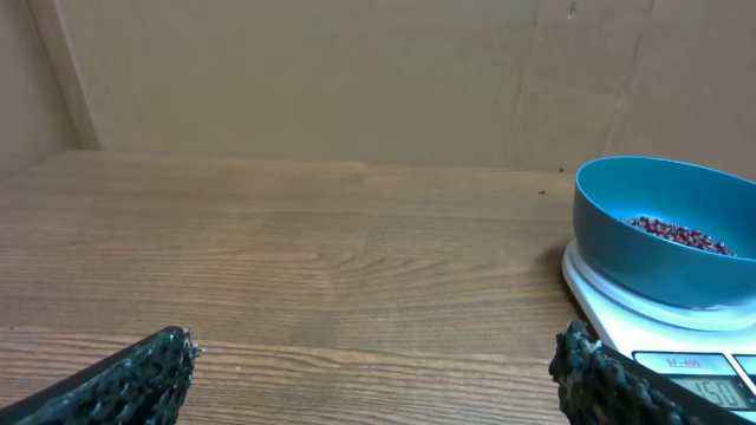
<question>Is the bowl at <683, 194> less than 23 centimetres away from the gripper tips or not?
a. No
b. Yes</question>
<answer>a</answer>
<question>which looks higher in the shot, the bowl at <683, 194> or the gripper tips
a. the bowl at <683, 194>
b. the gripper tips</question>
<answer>a</answer>
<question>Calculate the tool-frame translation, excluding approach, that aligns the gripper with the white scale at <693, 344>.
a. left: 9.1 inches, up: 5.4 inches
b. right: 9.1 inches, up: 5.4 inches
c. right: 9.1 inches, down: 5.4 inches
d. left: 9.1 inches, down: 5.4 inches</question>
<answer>c</answer>
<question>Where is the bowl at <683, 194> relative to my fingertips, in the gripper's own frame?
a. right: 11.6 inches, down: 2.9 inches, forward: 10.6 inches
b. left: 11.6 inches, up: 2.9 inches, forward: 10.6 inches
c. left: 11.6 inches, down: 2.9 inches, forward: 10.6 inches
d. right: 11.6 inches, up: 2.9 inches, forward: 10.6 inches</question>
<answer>a</answer>
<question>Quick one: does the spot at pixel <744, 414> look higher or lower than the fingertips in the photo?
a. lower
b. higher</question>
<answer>a</answer>
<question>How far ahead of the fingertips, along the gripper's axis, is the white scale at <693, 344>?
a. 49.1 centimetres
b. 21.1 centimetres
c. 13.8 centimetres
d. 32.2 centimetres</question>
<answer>c</answer>
